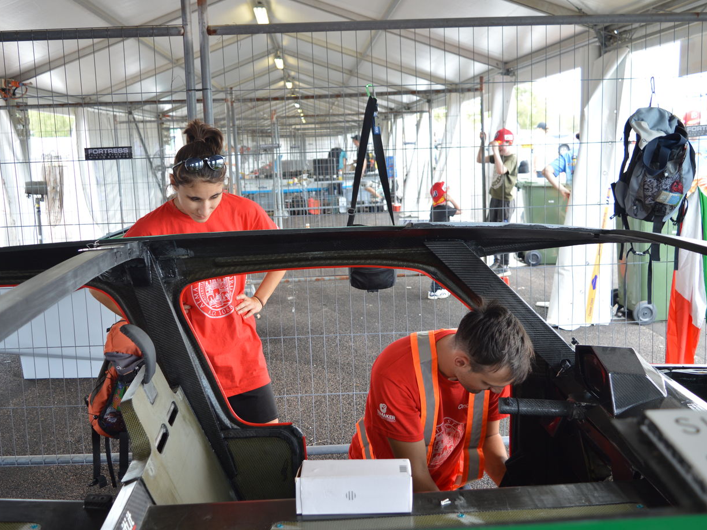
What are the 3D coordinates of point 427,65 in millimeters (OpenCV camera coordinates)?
(1051, -2823, 8561)

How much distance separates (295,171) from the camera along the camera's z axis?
8.53 meters

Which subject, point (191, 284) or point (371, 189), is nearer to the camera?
point (191, 284)

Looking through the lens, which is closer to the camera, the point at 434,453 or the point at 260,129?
the point at 434,453

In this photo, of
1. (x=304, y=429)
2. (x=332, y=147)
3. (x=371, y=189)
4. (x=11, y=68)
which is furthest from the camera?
(x=371, y=189)

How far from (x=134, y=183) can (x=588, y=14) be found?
4.56 metres

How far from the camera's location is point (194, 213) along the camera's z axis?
8.54 feet

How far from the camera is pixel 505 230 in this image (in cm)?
192

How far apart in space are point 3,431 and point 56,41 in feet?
13.9

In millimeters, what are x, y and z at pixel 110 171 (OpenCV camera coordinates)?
(-3346, -1284, 8240)

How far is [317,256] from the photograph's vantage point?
1959 millimetres

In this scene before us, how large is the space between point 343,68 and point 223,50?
14.0ft

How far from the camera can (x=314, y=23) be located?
3711mm

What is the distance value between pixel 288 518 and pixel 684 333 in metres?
3.93

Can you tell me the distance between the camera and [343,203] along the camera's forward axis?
868 cm

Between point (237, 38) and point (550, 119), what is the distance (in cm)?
920

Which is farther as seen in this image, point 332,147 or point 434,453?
point 332,147

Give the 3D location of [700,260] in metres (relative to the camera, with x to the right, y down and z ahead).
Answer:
(2.35, -0.03, 4.14)

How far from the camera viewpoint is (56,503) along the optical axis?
1413 millimetres

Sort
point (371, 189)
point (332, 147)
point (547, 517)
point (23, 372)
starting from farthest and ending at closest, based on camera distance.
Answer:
point (371, 189) > point (332, 147) > point (23, 372) > point (547, 517)

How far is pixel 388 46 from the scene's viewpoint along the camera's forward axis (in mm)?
8714

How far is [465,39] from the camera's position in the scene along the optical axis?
21.3 feet

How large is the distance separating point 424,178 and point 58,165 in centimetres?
753
